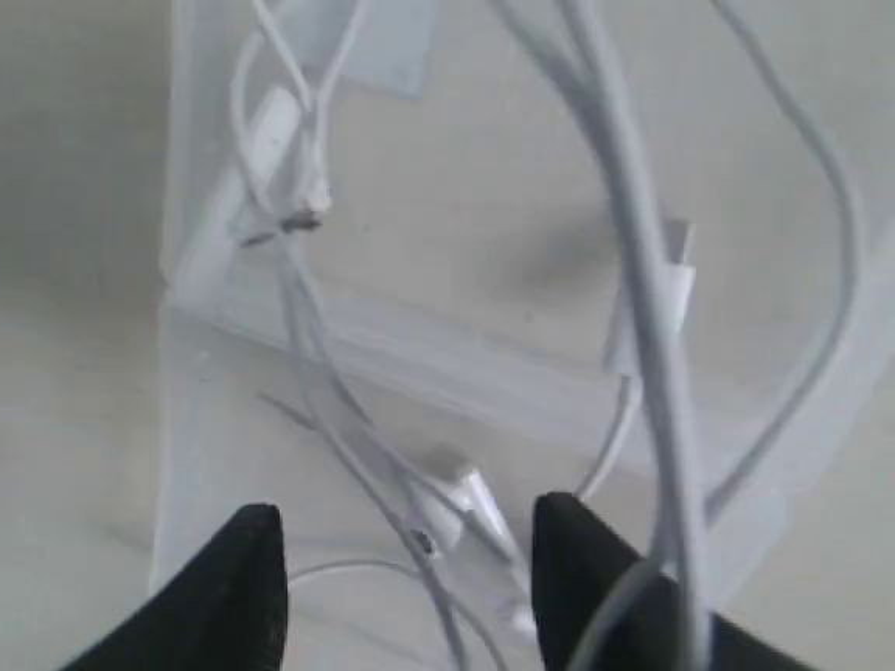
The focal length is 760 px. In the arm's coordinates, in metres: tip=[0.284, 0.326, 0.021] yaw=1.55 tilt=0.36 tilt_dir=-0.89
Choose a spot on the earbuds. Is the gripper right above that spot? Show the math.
Earbuds: at (460, 490)
Going straight down, the gripper lands at: (458, 404)
Error right in the picture ≈ 0.001 m
Error up in the picture ≈ -0.022 m
Picture right, in the arm's axes = (cos(yaw), sin(yaw)) = (cos(1.55), sin(1.55)) = (0.021, 1.000)
Picture up, in the arm's axes = (-sin(yaw), cos(yaw)) = (-1.000, 0.021)
Move = error right × picture right + error up × picture up = 0.001 × (0.021, 1.000) + (-0.022) × (-1.000, 0.021) = (0.022, 0.001) m
Target = tip + move = (0.284, 0.326) + (0.022, 0.001) = (0.306, 0.327) m
Distance to move = √(0.022² + 0.001²) = 0.022 m
Lined up (within 0.02 m)? 0.022 ≥ 0.02, so no
